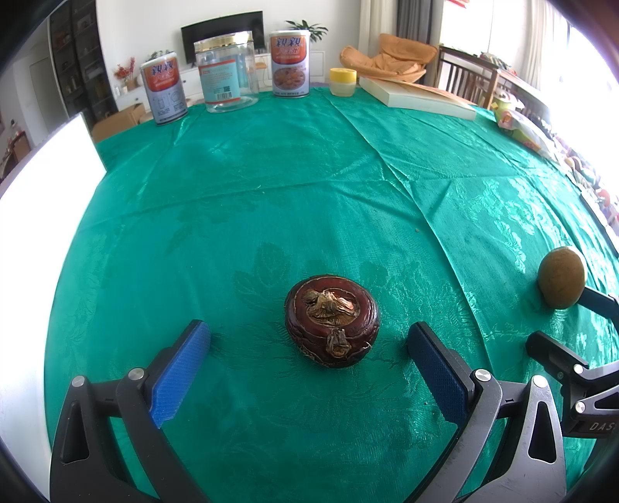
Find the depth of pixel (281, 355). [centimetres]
10.6

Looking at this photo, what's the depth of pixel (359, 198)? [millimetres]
171

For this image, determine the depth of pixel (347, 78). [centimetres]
31.0

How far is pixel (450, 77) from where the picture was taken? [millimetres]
1391

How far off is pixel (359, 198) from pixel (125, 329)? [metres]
0.183

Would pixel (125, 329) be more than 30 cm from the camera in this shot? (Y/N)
N

